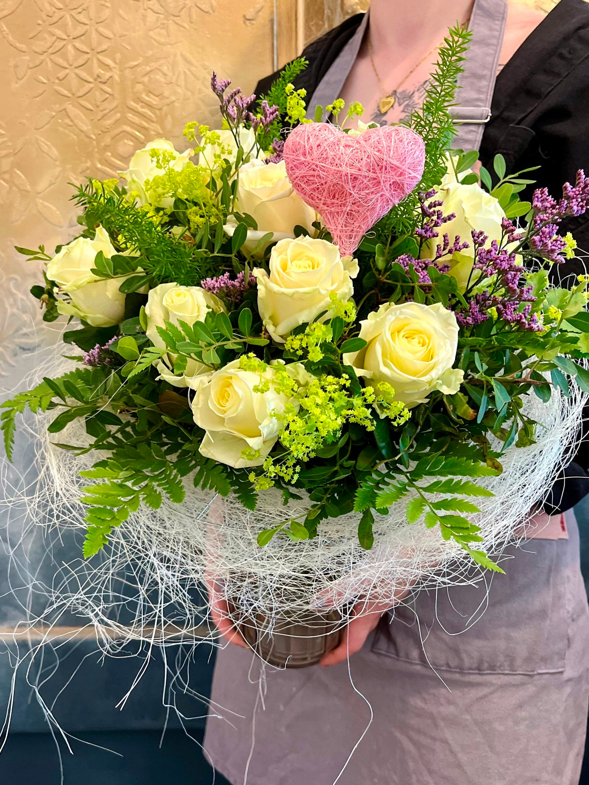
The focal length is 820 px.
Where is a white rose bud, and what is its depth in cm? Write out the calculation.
Position in the image: (465, 223)
Edge pixels: (459, 289), (465, 172)
Size in the image = sqrt((465 - 459)^2 + (289 - 172)^2) = 117 px
Physical size: about 9.0 cm
Depth = focal length * physical size / size in the image = 820 * 9.0 / 117 = 63.1 cm
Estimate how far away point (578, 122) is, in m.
0.802
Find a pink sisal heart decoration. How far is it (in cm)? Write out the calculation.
Position in the image: (353, 174)
Edge pixels: (290, 179), (422, 170)
Size in the image = sqrt((422 - 290)^2 + (179 - 170)^2) = 132 px
Physical size: about 9.6 cm
Depth = focal length * physical size / size in the image = 820 * 9.6 / 132 = 59.6 cm
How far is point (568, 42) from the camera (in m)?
0.827
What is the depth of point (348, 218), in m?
0.606
